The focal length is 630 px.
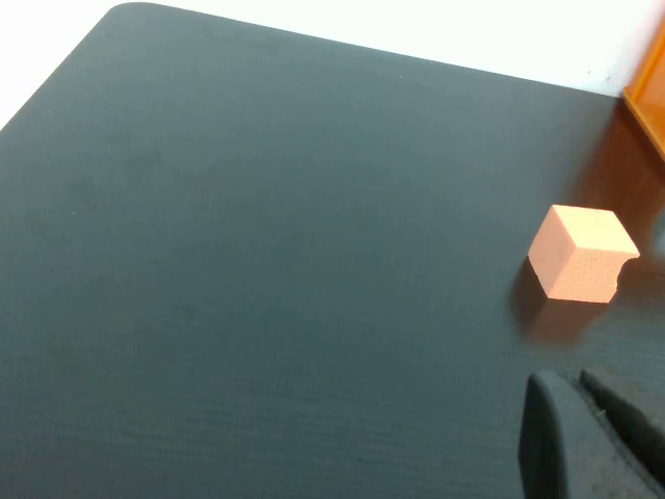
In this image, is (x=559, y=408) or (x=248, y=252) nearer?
(x=559, y=408)

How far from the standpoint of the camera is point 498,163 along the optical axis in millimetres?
443

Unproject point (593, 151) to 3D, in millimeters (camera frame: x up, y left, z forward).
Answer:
(82, -204, 486)

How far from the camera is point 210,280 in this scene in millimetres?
302

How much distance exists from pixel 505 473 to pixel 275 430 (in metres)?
0.092

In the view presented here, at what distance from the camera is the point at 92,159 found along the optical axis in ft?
1.185

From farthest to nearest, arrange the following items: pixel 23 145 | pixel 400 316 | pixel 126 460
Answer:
pixel 23 145, pixel 400 316, pixel 126 460

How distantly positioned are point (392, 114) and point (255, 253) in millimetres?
201

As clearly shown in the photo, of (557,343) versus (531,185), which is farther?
(531,185)

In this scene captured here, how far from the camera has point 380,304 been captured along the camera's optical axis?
0.311m

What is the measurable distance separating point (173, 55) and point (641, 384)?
1.272ft

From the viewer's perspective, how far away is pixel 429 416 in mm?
264

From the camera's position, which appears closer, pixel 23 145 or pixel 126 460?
pixel 126 460

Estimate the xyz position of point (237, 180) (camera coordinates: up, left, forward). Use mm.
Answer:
(46, 54, 371)

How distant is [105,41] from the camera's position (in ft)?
1.578

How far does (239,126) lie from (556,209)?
0.683ft

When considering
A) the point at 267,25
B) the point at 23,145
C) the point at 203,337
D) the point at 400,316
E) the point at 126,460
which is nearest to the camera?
the point at 126,460

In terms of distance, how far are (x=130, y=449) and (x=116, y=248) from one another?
4.43 inches

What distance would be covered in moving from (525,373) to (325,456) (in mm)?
108

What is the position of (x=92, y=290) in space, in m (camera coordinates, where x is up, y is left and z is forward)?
(-0.014, 0.106, 0.285)

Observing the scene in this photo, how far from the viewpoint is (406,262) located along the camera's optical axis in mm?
340

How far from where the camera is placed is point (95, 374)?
25.1cm

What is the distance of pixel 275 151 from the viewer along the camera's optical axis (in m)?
0.403
